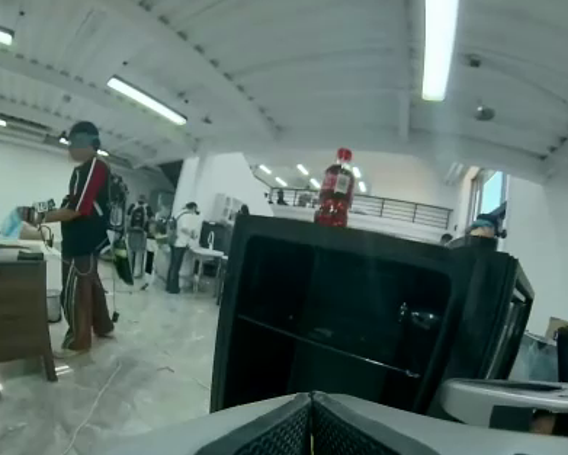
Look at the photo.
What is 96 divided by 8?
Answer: 96 divided by 8 is 12.
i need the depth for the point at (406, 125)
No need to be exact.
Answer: 225 centimeters
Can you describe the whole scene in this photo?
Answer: A gripper camera looks across a bright indoor room with a pale, glossy floor and long ceiling lights. A dark, open box-like appliance stands in front, with a bottle on top of it. Several people are standing around the room, including one beside a desk on the left.
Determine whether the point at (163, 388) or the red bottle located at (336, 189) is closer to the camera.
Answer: the red bottle located at (336, 189)
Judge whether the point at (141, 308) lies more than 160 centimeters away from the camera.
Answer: yep
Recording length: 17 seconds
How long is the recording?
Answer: 17 seconds
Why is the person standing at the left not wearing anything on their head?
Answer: That person actually is wearing a dark cap or similar headgear.
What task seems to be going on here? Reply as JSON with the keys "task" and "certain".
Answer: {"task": "possibly using a gripper to handle something in or on the open dark appliance", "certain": false}
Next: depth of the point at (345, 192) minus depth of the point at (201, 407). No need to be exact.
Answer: -60 centimeters
